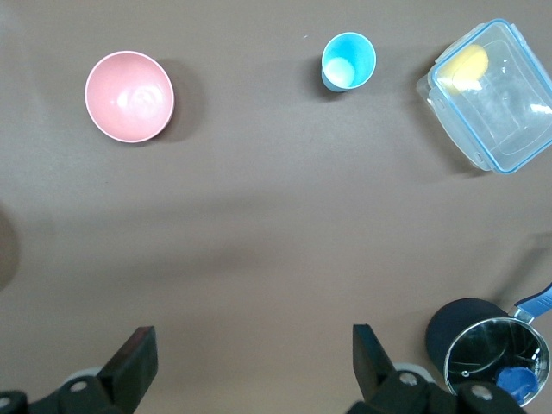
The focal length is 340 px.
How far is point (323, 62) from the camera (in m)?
0.51
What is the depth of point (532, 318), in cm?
55.3
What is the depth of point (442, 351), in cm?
54.2
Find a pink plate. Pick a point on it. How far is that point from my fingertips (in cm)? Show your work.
Where the fingertips would meet: pixel (256, 329), depth ~ 16.4 cm
Pink plate: pixel (129, 94), depth ~ 54.6 cm
Ahead = object depth - fingertip depth = 54.6 - 16.4 = 38.2 cm
Right of the fingertips ~ -23.3 cm
Down from the fingertips ~ -24.7 cm
Total distance = sqrt(ahead**2 + right**2 + down**2) = sqrt(38.2**2 + (-23.3)**2 + (-24.7)**2) = 51.1 cm
